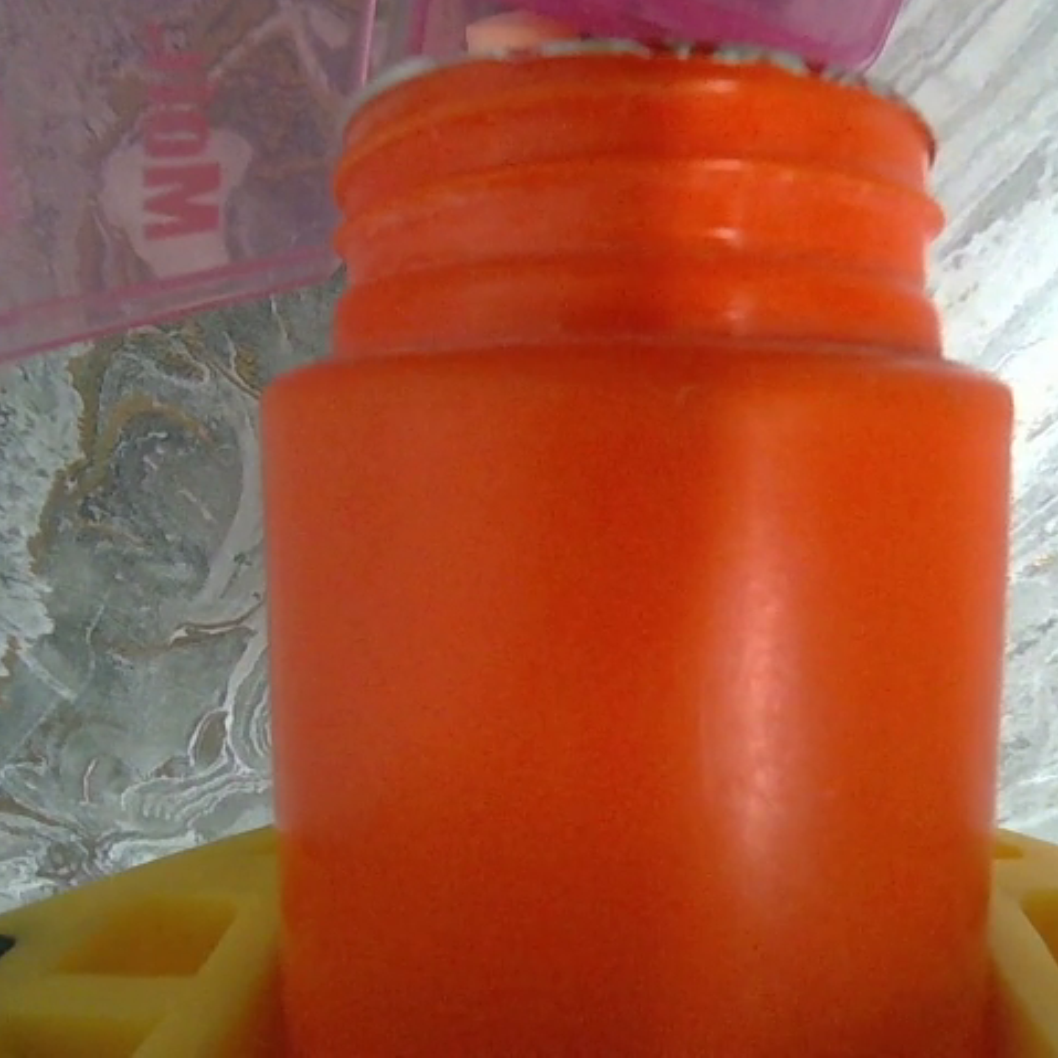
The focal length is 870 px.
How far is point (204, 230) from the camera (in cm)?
10.6
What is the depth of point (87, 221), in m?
0.11
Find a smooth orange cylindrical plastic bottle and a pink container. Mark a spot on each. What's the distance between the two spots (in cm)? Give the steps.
Smooth orange cylindrical plastic bottle: pixel (639, 473), depth ≈ 5.0 cm
Pink container: pixel (118, 157), depth ≈ 10.2 cm
Difference across the image ≈ 7.3 cm
Depth difference = 10.2 - 5.0 = 5.2 cm
Total distance = √(difference across the image² + depth difference²) = √(7.3² + 5.2²) = 9.0 cm
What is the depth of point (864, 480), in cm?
5.3
